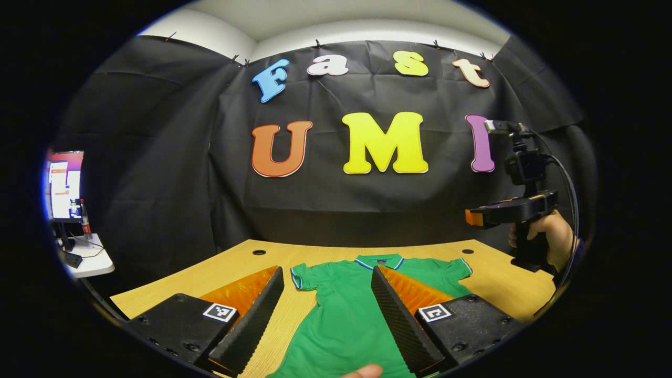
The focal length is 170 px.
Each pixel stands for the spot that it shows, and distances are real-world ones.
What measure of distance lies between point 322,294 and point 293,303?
0.072 m

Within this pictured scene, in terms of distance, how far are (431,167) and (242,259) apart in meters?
0.833

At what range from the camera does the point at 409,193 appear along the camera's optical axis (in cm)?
63.0

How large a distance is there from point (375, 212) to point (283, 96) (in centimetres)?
78.8

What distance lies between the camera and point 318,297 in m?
0.306

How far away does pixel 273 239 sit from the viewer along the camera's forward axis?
28.27 inches

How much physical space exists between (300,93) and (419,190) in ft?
2.519

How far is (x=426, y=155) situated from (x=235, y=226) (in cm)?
97.9

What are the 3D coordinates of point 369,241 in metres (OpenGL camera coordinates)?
(0.144, -0.245, -0.673)

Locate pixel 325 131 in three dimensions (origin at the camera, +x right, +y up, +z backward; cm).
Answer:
(-4.2, 29.5, -69.3)

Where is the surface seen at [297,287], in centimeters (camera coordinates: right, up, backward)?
(-9.3, -27.0, -34.1)

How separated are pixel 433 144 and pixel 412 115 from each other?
6.77 inches

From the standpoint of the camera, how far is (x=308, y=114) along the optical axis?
2.306 feet

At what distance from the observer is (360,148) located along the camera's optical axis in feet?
2.162

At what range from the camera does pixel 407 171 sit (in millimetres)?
633

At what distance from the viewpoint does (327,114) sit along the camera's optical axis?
68.9 centimetres

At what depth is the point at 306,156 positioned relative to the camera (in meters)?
0.701

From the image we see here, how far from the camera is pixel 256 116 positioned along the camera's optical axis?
73.3cm
